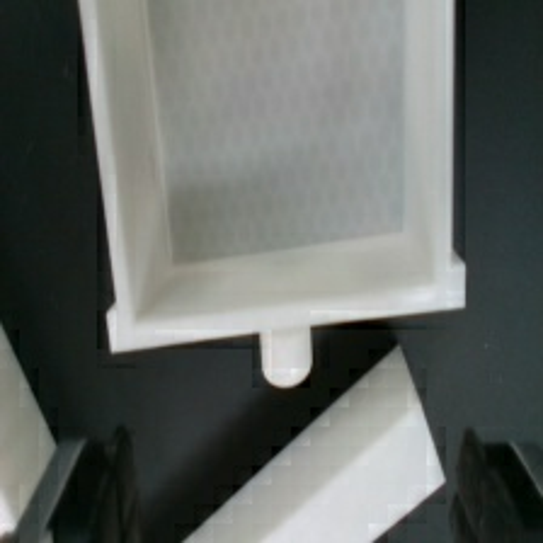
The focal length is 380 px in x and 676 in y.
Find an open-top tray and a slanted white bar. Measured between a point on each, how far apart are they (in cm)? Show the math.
Open-top tray: pixel (279, 170), depth ≈ 15.5 cm
Slanted white bar: pixel (364, 461), depth ≈ 14.0 cm
Offset across the image ≈ 6.9 cm
Depth offset = 15.5 - 14.0 = 1.5 cm
Straight-line distance = √(offset across the image² + depth offset²) = √(6.9² + 1.5²) = 7.1 cm
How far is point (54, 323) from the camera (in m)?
0.171
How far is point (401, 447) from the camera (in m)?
0.138
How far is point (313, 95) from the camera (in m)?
0.151
